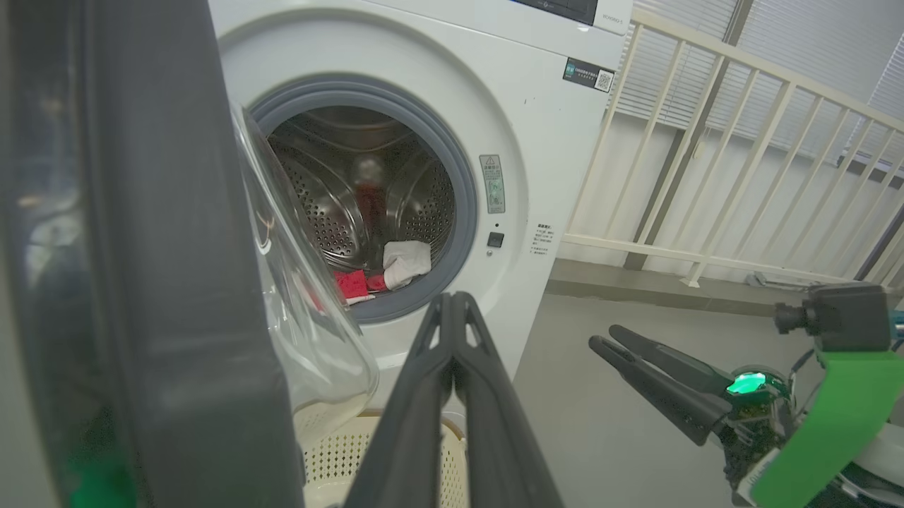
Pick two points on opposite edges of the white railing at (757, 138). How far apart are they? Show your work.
True span ≈ 85.3 cm
Opposite edges: (714, 265), (782, 68)
Apparent span = sqrt((782 - 714)^2 + (265 - 68)^2) = 208 px
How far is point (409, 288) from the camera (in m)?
0.577
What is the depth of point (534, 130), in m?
0.431
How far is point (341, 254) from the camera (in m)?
0.868
